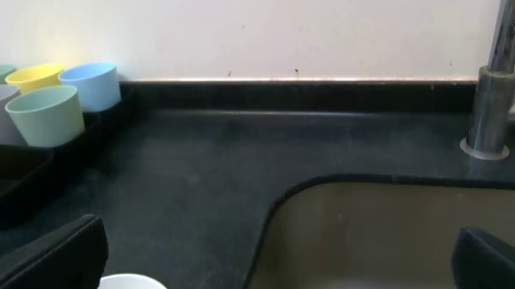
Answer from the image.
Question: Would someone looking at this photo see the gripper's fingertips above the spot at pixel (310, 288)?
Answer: yes

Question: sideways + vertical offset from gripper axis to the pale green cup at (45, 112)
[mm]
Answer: 269 millimeters left, then 108 millimeters down

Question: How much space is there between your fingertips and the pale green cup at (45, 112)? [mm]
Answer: 397 millimeters

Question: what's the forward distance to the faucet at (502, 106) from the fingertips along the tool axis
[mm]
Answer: 252 millimeters

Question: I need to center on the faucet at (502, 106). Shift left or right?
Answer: right

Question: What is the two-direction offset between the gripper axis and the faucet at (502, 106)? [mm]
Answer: 216 millimeters right, then 87 millimeters down

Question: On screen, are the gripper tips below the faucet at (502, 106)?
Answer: yes

